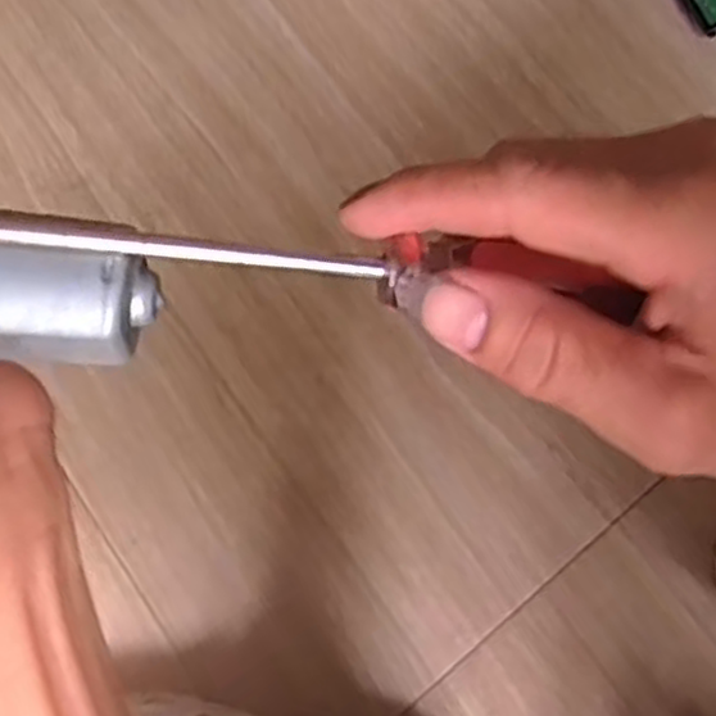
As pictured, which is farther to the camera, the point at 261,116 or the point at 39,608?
the point at 261,116

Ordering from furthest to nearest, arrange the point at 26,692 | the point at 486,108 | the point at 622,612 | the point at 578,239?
the point at 486,108 > the point at 622,612 > the point at 26,692 > the point at 578,239

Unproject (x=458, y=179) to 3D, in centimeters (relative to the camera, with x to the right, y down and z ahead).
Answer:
(2.3, -4.1, 20.1)

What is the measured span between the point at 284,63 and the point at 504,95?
21.3cm

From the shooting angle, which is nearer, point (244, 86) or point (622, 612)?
point (622, 612)

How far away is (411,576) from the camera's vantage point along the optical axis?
76.1cm

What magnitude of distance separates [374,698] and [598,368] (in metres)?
0.594

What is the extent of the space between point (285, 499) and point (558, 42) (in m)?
0.484

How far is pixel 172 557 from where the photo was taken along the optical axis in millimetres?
768

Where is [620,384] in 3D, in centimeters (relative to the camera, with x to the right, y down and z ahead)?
(5.9, 0.6, 20.0)

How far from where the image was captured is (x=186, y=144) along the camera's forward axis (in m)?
0.837

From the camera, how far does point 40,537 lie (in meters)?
0.240

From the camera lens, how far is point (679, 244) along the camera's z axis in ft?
0.599

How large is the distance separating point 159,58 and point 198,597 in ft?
1.571

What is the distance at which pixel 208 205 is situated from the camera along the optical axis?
82.2 centimetres

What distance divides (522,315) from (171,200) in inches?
26.38

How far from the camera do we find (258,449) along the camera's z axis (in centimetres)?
78.6

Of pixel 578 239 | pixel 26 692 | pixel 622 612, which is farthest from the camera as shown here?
pixel 622 612

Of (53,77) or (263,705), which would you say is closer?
(263,705)

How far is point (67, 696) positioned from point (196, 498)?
0.537 metres

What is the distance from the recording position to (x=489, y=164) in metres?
0.198

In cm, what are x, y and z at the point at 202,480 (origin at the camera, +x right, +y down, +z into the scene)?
(-12.2, 9.3, 78.1)

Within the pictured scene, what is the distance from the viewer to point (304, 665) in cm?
75.1
